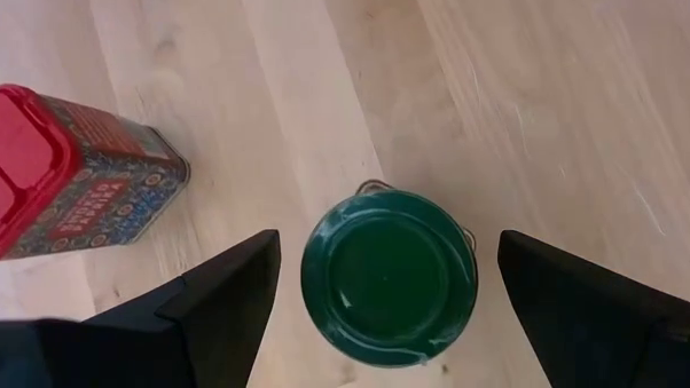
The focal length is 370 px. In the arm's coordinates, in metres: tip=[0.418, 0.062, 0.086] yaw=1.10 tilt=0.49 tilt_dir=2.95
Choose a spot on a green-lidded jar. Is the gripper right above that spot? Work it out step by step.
Green-lidded jar: pixel (389, 278)
Going straight down, the gripper lands at: (392, 250)
Gap right in the picture ≈ 0.000 m
Gap up in the picture ≈ -0.006 m
Picture right, in the arm's axes = (cos(yaw), sin(yaw)) = (cos(1.10), sin(1.10)) = (0.454, 0.891)
Picture up, in the arm's axes = (-sin(yaw), cos(yaw)) = (-0.891, 0.454)
Move = gap right · picture right + gap up · picture up = 0.000 · (0.454, 0.891) + (-0.006) · (-0.891, 0.454) = (0.005, -0.003) m
New position = tip + move = (0.418, 0.062) + (0.005, -0.003) = (0.423, 0.059) m
Length of the move = √(0.005² + (-0.003)²) = 0.006 m
Lined up (within 0.02 m)? 0.006 < 0.02, so yes
